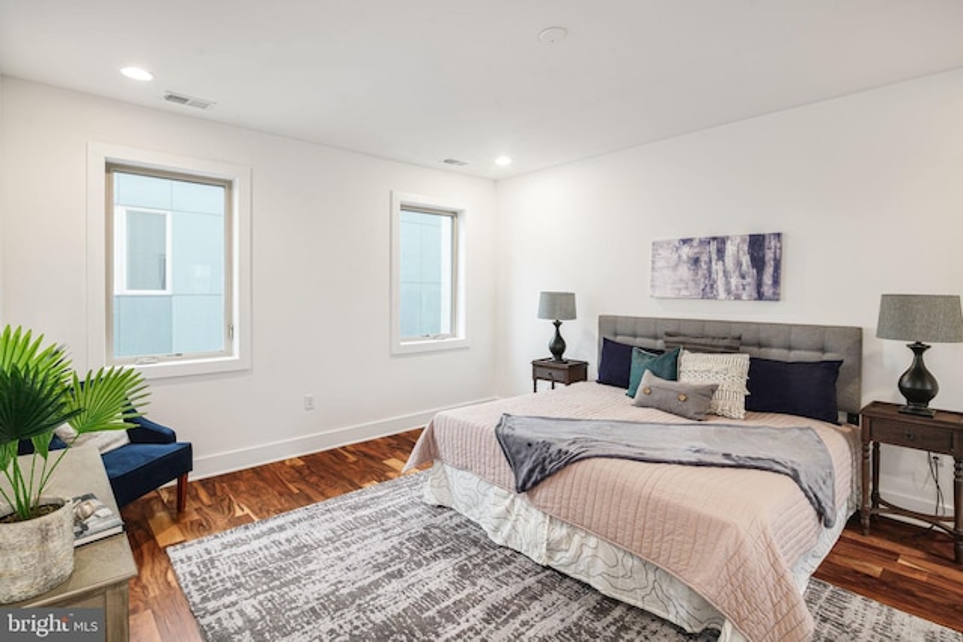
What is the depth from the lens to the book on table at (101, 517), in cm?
137.6
